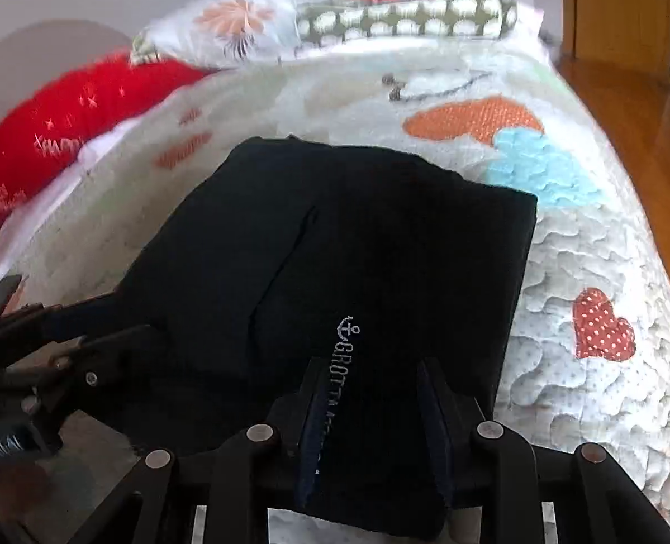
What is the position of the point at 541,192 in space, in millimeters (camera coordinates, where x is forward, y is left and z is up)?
(190, -132, 52)

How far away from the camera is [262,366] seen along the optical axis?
126 millimetres

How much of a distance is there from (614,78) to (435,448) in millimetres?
2620

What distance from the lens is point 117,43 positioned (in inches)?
53.41

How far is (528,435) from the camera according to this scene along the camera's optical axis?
0.362 ft

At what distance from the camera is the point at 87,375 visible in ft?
0.338

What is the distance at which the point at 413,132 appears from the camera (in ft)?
0.834

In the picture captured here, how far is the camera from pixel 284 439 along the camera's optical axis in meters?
0.074

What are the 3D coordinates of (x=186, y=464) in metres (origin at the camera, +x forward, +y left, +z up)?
(0.069, 0.038, -0.046)

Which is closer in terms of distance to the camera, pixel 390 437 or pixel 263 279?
pixel 390 437

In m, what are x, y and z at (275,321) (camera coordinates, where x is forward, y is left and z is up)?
(0.132, 0.023, -0.019)

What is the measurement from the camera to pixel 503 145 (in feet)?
0.722

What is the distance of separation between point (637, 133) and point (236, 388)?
1.825 meters

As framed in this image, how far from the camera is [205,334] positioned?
0.451ft

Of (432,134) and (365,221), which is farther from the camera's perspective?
(432,134)

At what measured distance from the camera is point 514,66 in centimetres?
33.9

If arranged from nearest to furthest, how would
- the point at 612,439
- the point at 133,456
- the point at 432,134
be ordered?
1. the point at 612,439
2. the point at 133,456
3. the point at 432,134

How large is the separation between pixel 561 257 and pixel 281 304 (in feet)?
0.485

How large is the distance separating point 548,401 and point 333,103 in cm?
35.7

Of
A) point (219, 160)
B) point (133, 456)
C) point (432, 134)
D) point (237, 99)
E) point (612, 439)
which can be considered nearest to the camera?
point (612, 439)

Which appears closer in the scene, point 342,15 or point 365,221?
point 365,221

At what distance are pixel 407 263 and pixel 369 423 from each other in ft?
0.194

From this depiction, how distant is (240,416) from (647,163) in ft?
5.199
